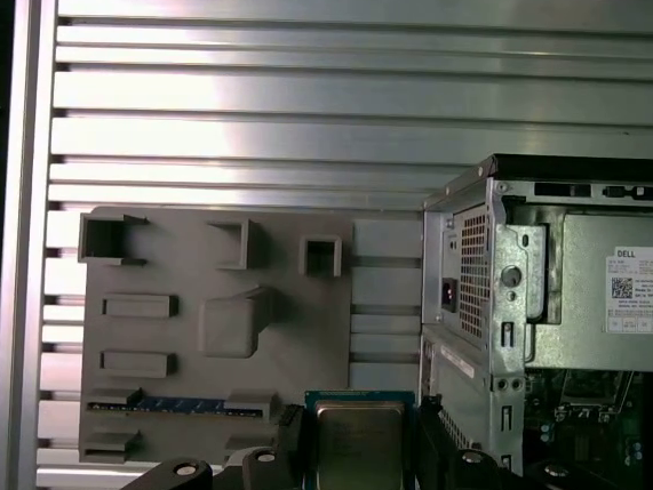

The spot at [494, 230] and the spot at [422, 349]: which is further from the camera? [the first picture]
spot at [422, 349]
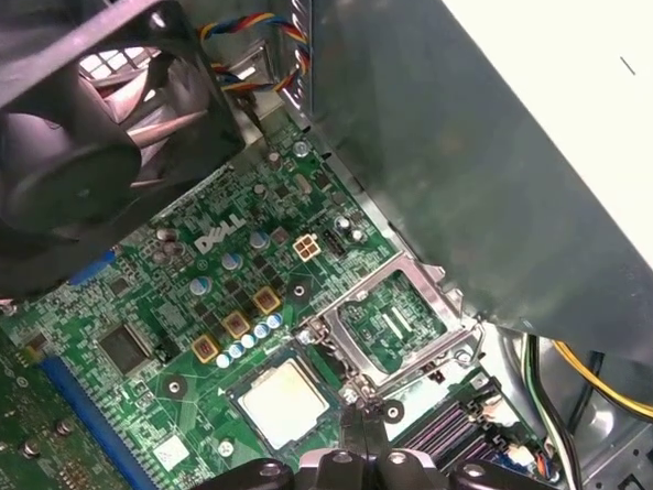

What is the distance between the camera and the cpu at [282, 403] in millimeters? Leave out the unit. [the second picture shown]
205
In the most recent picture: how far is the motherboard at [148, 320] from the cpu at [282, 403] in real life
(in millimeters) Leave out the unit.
76
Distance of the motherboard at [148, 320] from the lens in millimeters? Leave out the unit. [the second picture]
210
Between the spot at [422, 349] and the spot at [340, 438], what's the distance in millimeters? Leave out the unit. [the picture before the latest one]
224
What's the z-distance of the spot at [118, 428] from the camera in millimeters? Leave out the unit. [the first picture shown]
370
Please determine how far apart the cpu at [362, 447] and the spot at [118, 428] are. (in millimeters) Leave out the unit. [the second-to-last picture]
299
